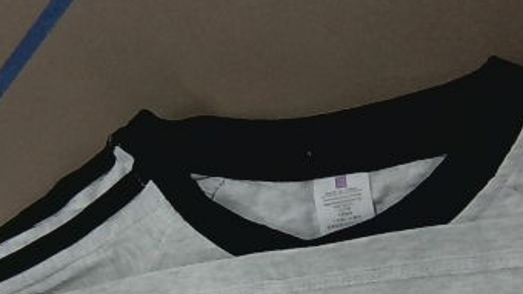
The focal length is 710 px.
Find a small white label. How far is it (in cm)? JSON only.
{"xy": [343, 199], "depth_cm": 32.1}
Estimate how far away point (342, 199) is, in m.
0.321
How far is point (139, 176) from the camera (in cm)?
35.0
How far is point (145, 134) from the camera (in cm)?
34.8
